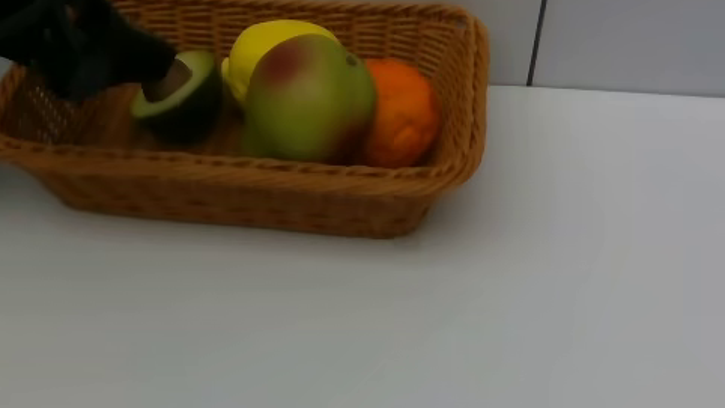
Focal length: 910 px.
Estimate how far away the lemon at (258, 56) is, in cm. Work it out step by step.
Actual size ~ 6.8 cm
Endpoints: (224, 80), (311, 22)
Size in pixels = sqrt((311 - 224)**2 + (80 - 22)**2) = 105 px
Distance = focal length * actual size / size in pixels = 910 * 6.8 / 105 = 58.9 cm
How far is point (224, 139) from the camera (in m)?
0.63
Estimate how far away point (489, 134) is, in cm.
64.5
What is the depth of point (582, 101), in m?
0.67
